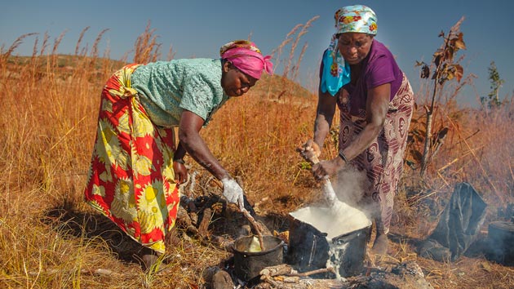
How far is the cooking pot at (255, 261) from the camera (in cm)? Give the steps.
Edges: (233, 258), (283, 258)
True span: about 30.8 cm
Apparent span = 283 - 233 = 50 px
Focal length: about 380 px
Distance = focal length * true span / apparent span = 380 * 30.8 / 50 = 234.1 cm
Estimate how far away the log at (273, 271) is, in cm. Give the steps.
Edges: (259, 274), (292, 267)
True span: about 20.9 cm
Apparent span = sqrt((292 - 259)^2 + (274 - 267)^2) = 34 px
Distance = focal length * true span / apparent span = 380 * 20.9 / 34 = 233.6 cm
